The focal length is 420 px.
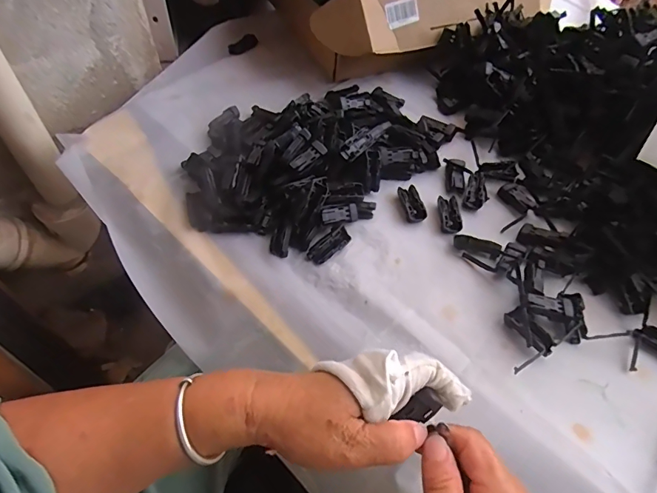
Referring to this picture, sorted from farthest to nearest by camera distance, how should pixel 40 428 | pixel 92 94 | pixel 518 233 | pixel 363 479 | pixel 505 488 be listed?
pixel 92 94 > pixel 518 233 > pixel 363 479 > pixel 40 428 > pixel 505 488

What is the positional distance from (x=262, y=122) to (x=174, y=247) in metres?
0.199

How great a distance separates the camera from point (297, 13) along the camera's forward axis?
2.200 feet

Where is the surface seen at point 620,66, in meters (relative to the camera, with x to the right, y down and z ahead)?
(0.335, -0.207, 0.486)

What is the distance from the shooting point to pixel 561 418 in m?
0.357

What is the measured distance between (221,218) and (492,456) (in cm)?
32.3

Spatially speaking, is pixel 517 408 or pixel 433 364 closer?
pixel 433 364

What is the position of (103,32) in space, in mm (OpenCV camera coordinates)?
(-289, -275, 543)

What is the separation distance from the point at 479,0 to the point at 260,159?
383 millimetres

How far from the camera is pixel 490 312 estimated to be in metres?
0.410

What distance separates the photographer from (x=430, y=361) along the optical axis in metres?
0.287

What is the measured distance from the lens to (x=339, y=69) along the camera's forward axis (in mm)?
584

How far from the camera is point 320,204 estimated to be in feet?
1.409

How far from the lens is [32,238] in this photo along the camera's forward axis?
0.610 m

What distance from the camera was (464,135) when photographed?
549 millimetres

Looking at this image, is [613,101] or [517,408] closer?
[517,408]

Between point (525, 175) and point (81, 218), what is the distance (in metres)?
0.616

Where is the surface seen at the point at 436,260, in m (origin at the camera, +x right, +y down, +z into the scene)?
(0.114, 0.014, 0.445)

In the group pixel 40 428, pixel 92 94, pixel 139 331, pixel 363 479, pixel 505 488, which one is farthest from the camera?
pixel 139 331

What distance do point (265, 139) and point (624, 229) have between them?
40.1cm

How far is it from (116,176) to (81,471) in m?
0.317

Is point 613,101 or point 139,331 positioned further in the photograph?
point 139,331

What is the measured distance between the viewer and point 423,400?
0.930 feet
